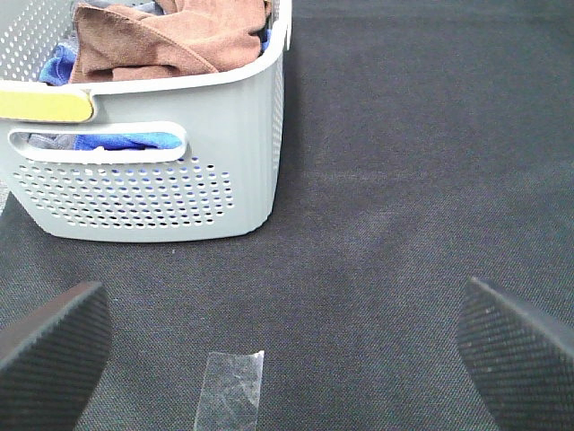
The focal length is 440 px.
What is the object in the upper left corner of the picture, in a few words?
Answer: A plastic laundry basket holding cloths
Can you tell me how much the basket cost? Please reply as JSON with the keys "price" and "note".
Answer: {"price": null, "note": "The price can't be told from the photo."}
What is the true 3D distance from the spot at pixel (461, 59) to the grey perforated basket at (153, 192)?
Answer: 46.8 cm.
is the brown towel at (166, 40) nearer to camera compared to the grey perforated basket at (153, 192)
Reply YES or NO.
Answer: NO.
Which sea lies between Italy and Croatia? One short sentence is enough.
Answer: The Adriatic Sea lies between Italy and Croatia.
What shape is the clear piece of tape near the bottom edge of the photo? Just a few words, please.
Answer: Roughly rectangular
